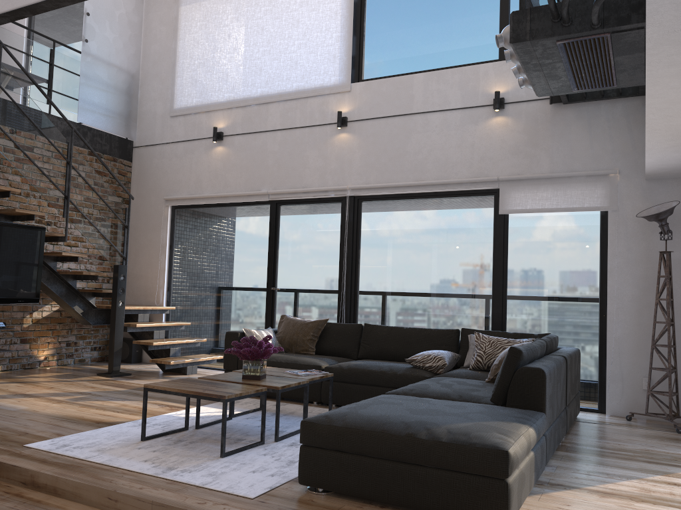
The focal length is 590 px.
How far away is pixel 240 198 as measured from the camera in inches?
279

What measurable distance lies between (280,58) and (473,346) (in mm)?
4102

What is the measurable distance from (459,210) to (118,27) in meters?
5.11

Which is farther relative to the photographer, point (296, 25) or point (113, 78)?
point (113, 78)

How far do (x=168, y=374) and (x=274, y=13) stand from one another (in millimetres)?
4408

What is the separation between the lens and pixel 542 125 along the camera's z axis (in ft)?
18.2

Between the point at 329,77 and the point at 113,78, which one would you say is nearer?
the point at 329,77

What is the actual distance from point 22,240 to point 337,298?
317 centimetres

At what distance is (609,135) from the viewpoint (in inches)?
207

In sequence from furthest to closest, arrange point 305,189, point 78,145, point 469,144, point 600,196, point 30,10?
point 78,145 → point 305,189 → point 469,144 → point 600,196 → point 30,10

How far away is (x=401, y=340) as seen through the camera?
548 cm

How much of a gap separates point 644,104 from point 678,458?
3034 millimetres

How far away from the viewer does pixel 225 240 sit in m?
7.24

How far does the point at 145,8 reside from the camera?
8.05 metres

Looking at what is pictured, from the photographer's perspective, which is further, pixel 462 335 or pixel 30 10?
pixel 462 335

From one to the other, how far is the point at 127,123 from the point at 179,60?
1.08 metres

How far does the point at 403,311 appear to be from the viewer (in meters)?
6.14

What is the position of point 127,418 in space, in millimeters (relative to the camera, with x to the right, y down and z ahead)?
(-1556, 1126, 4306)

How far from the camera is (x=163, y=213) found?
25.1 feet

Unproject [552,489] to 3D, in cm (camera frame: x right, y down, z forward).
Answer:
(108, 115, 301)

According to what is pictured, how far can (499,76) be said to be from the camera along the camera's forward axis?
5756mm

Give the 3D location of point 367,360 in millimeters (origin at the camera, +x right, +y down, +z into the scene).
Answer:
(242, 871, 5294)

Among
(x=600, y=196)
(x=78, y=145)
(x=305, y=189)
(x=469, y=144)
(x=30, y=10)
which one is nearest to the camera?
(x=30, y=10)
